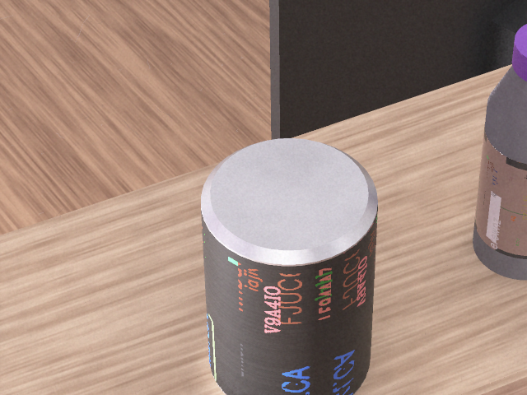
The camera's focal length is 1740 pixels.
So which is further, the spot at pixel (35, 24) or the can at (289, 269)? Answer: the spot at pixel (35, 24)
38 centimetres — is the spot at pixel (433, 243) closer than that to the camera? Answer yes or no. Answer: no
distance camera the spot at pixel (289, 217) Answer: around 71.4 centimetres
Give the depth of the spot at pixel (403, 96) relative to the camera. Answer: around 130.7 centimetres
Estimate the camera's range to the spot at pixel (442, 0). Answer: around 128.3 centimetres
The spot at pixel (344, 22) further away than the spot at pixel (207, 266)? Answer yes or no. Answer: yes
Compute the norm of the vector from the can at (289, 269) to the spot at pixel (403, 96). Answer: around 62.0 centimetres
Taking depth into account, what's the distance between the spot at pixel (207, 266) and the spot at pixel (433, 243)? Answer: around 15.7 centimetres
